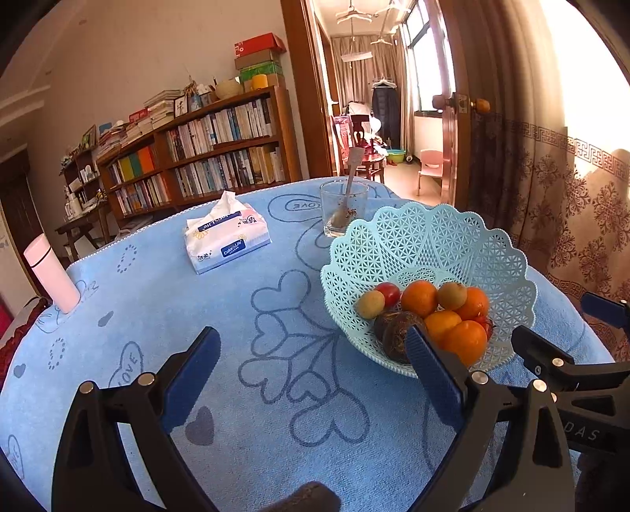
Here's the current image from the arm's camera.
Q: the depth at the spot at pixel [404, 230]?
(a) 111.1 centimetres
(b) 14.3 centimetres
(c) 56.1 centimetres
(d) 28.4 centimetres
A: (d)
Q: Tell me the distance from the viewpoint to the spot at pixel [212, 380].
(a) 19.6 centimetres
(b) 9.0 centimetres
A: (a)
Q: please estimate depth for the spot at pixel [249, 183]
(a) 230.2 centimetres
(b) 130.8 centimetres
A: (b)
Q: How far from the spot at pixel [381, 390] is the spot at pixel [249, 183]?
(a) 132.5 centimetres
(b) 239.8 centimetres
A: (a)
